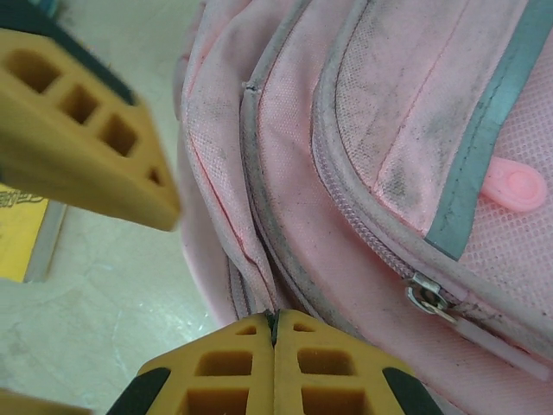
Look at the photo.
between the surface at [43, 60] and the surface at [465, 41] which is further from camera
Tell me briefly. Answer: It would be the surface at [465, 41].
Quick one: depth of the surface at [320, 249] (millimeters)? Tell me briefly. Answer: Maybe 102 millimetres.
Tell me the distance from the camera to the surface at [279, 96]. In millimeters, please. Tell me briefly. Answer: It's about 109 millimetres away.
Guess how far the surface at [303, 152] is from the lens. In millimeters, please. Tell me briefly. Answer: 108 millimetres from the camera.
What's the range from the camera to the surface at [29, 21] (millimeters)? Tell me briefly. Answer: The depth is 84 millimetres.
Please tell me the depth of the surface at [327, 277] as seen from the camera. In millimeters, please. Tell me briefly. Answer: Depth: 100 millimetres.
